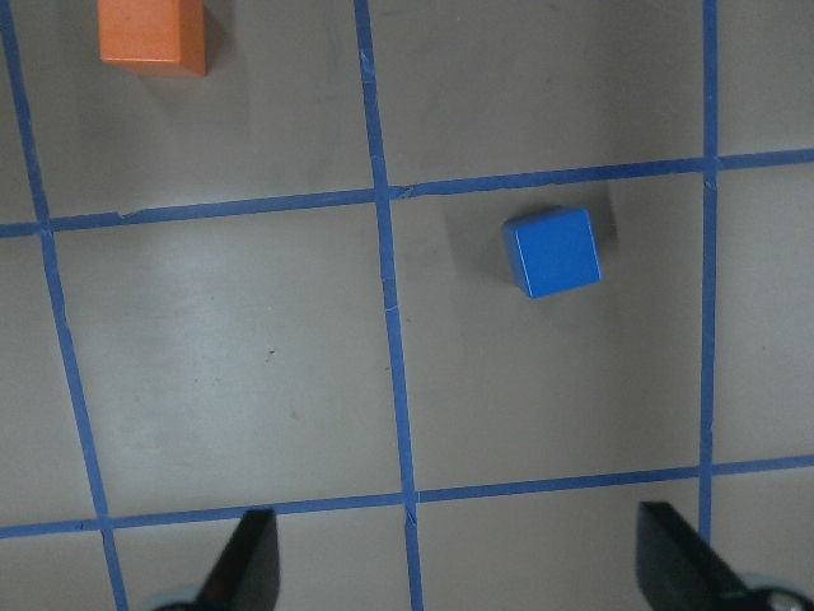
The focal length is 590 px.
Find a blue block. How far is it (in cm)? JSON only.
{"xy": [550, 245], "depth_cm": 38.3}
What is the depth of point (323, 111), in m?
0.41
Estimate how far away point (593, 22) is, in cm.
40.4
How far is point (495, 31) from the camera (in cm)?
40.5
